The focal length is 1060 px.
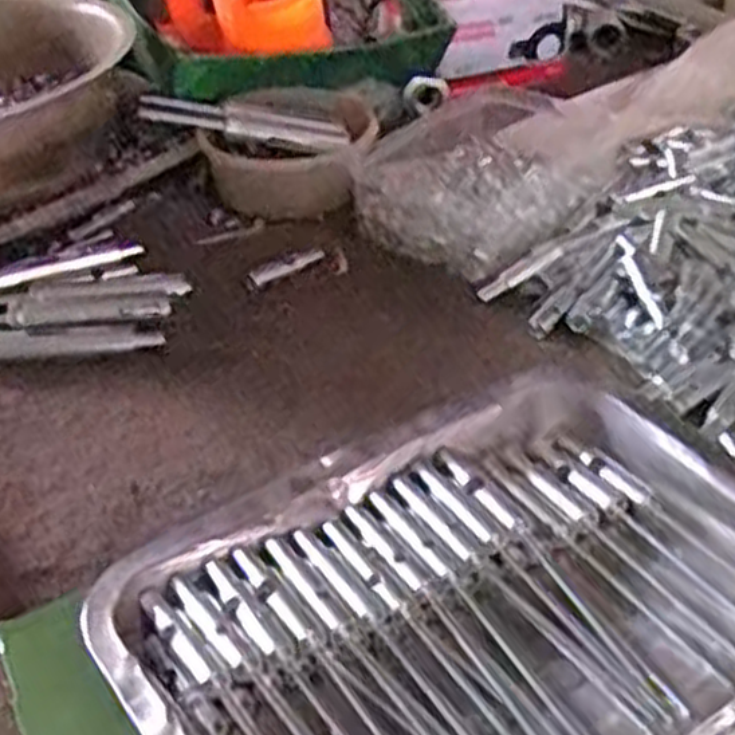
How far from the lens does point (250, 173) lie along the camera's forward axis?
0.661 metres

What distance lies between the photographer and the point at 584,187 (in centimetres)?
65.3

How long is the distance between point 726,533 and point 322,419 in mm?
190

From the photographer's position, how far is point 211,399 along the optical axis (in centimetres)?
53.0

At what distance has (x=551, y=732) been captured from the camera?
373mm

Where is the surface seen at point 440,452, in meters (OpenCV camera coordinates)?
(0.030, 0.036, 0.459)

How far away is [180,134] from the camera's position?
0.680m

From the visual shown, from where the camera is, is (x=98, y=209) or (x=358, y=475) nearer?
(x=358, y=475)

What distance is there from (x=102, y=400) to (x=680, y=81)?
0.478 metres

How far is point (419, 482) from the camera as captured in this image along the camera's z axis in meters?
0.445

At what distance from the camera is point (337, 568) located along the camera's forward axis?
1.330 ft

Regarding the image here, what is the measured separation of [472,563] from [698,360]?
0.588ft

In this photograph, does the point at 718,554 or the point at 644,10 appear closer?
the point at 718,554

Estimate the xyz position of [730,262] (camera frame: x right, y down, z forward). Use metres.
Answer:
(0.191, -0.057, 0.589)

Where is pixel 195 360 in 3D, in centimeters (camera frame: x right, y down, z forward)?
(-9.2, -0.4, 55.7)

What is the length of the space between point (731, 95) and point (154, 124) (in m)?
0.401

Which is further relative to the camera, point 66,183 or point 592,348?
point 66,183

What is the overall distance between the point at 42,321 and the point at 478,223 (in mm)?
253

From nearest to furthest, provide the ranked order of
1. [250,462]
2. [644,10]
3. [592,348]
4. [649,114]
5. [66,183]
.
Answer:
[250,462], [592,348], [66,183], [649,114], [644,10]

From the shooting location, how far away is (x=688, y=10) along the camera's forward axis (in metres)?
0.892

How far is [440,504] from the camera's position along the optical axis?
1.431 ft

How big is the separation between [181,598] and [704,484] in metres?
0.214

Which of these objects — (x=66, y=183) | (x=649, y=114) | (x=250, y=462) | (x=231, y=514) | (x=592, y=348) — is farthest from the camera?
(x=649, y=114)
